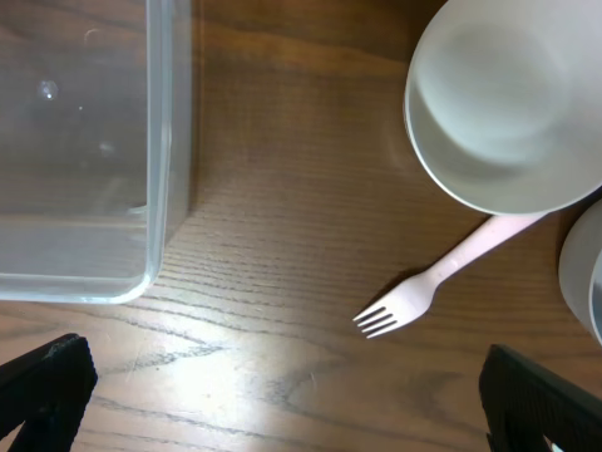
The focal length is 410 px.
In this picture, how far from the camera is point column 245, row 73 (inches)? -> Estimated at 9.4 in.
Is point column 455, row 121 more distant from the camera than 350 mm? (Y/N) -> N
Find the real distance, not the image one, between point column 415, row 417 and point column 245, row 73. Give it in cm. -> About 25.6 cm apart.
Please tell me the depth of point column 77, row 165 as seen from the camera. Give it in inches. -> Roughly 9.7 in.
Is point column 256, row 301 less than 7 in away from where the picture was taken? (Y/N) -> N
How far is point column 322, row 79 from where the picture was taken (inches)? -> Depth: 9.5 in.
